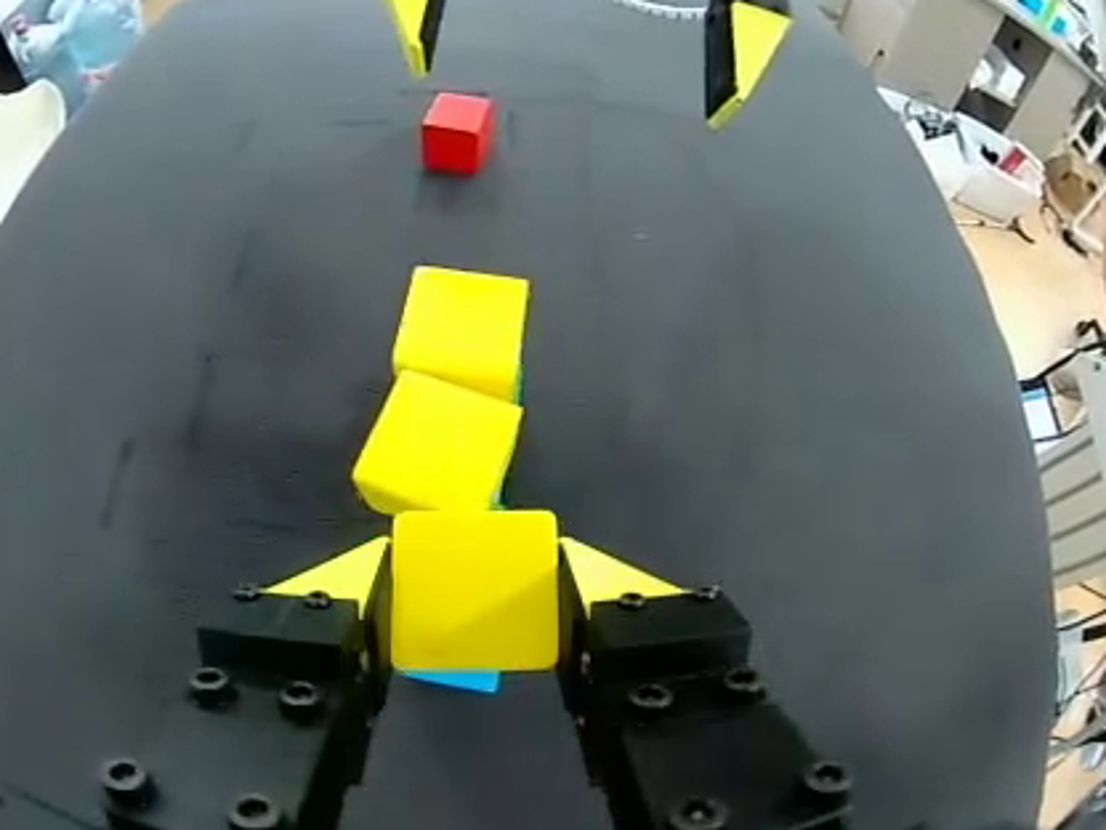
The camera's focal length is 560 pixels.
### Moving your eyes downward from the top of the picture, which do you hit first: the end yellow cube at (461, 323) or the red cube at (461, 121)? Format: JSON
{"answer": "the red cube"}

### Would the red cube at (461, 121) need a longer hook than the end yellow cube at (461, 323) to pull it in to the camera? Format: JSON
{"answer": "yes"}

